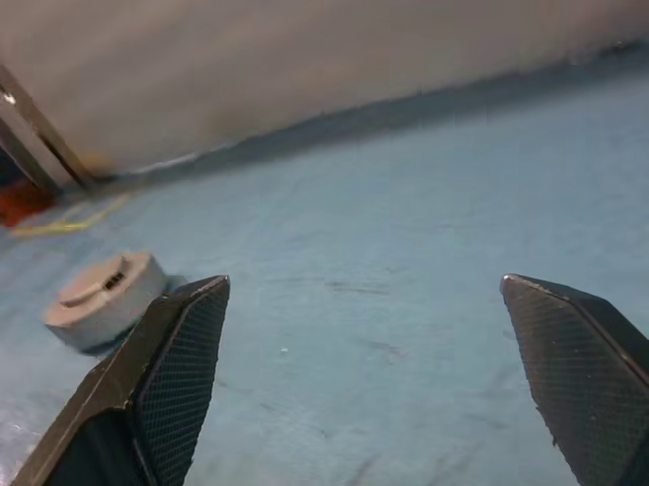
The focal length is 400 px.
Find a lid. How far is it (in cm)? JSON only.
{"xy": [101, 278], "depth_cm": 33.8}
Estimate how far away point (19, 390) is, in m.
0.34
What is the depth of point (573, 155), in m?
0.29
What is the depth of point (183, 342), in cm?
7.5
